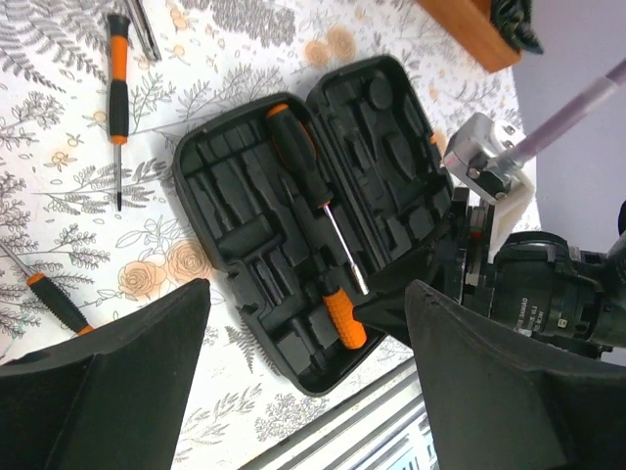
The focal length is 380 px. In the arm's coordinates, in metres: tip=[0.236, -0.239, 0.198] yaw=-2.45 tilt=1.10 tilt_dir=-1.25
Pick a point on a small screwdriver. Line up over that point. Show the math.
Small screwdriver: pixel (337, 303)
Spot straight below the gripper: (172, 282)
Gap right in the picture ≈ 0.143 m
Gap up in the picture ≈ -0.018 m
Picture right, in the arm's axes = (cos(yaw), sin(yaw)) = (cos(-2.45), sin(-2.45)) = (-0.770, -0.638)
Picture up, in the arm's axes = (-sin(yaw), cos(yaw)) = (0.638, -0.770)
Move = gap right · picture right + gap up · picture up = 0.143 · (-0.770, -0.638) + (-0.018) · (0.638, -0.770) = (-0.122, -0.077) m
Target = tip + move = (0.236, -0.239) + (-0.122, -0.077) = (0.114, -0.316) m
Distance to move = √((-0.122)² + (-0.077)²) = 0.144 m
Lined up already (within 0.02 m)? 0.144 ≥ 0.02, so no
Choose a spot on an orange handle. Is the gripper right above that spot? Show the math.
Orange handle: pixel (350, 330)
Spot straight below the gripper: (172, 282)
Gap right in the picture ≈ 0.158 m
Gap up in the picture ≈ -0.045 m
Picture right, in the arm's axes = (cos(yaw), sin(yaw)) = (cos(-2.45), sin(-2.45)) = (-0.770, -0.638)
Picture up, in the arm's axes = (-sin(yaw), cos(yaw)) = (0.638, -0.770)
Move = gap right · picture right + gap up · picture up = 0.158 · (-0.770, -0.638) + (-0.045) · (0.638, -0.770) = (-0.150, -0.066) m
Target = tip + move = (0.236, -0.239) + (-0.150, -0.066) = (0.086, -0.305) m
Distance to move = √((-0.150)² + (-0.066)²) = 0.164 m
Lined up (within 0.02 m)? 0.164 ≥ 0.02, so no
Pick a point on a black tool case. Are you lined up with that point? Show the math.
Black tool case: pixel (366, 122)
Spot straight below the gripper: (172, 282)
Gap right in the picture ≈ 0.186 m
Gap up in the picture ≈ 0.168 m
Picture right, in the arm's axes = (cos(yaw), sin(yaw)) = (cos(-2.45), sin(-2.45)) = (-0.770, -0.638)
Picture up, in the arm's axes = (-sin(yaw), cos(yaw)) = (0.638, -0.770)
Move = gap right · picture right + gap up · picture up = 0.186 · (-0.770, -0.638) + 0.168 · (0.638, -0.770) = (-0.036, -0.248) m
Target = tip + move = (0.236, -0.239) + (-0.036, -0.248) = (0.200, -0.487) m
Distance to move = √((-0.036)² + (-0.248)²) = 0.251 m
Lined up (within 0.02 m)? 0.251 ≥ 0.02, so no
